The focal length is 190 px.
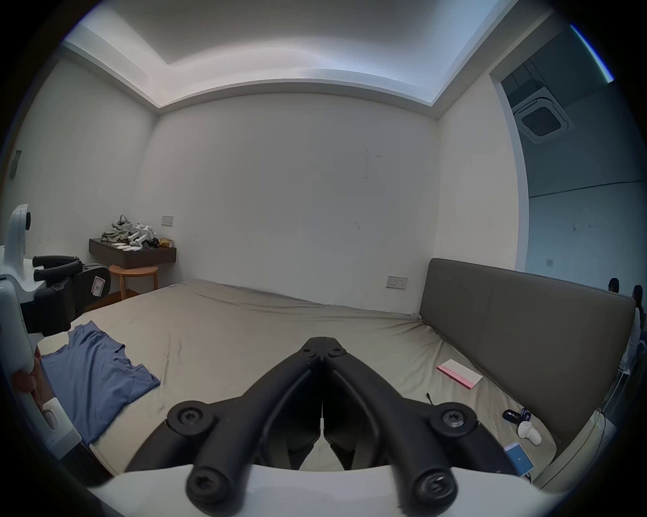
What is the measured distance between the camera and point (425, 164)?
1.371 m

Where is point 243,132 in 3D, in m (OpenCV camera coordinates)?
(-0.727, -1.147, 1.380)

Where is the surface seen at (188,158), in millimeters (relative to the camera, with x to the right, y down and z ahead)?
(-1334, -988, 1401)

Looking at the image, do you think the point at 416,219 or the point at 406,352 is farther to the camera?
the point at 416,219

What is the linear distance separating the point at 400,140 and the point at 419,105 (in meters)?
0.446

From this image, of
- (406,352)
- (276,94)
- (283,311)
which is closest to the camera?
(406,352)

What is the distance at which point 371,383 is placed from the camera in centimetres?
6.5

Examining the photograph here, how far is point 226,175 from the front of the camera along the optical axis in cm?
141.6

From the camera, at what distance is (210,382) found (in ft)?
1.505

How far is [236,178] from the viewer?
55.77 inches

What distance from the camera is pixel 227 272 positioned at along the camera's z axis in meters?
1.480

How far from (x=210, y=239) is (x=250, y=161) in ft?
2.452

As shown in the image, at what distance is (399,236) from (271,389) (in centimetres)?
151.7

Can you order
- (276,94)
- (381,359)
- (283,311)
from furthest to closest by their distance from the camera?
(276,94) > (283,311) > (381,359)

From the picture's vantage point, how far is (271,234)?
1.447m

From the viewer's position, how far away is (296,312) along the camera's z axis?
1221mm

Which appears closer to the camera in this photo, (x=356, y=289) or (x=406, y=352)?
(x=406, y=352)

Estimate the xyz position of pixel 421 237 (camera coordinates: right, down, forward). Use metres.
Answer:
(0.794, -0.175, 1.423)

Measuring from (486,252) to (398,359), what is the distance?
77.2 centimetres

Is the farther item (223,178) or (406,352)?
(223,178)

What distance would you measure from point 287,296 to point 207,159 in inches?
57.52

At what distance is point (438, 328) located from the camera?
1.090 meters

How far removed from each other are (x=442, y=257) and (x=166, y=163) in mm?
2767
